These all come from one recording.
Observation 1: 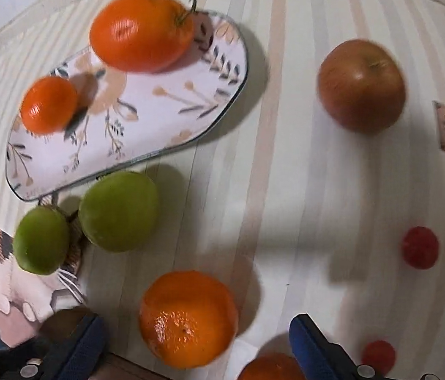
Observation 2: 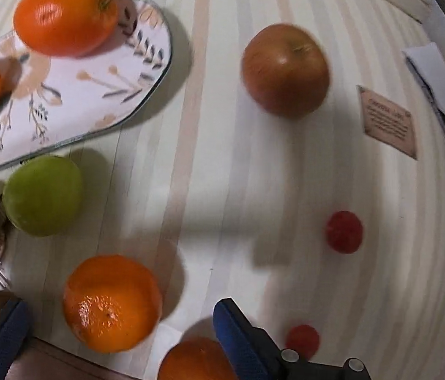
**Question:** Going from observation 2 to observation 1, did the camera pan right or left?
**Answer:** left

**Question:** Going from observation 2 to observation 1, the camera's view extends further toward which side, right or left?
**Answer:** left

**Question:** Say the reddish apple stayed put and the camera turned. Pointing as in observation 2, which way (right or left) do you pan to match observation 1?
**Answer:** left

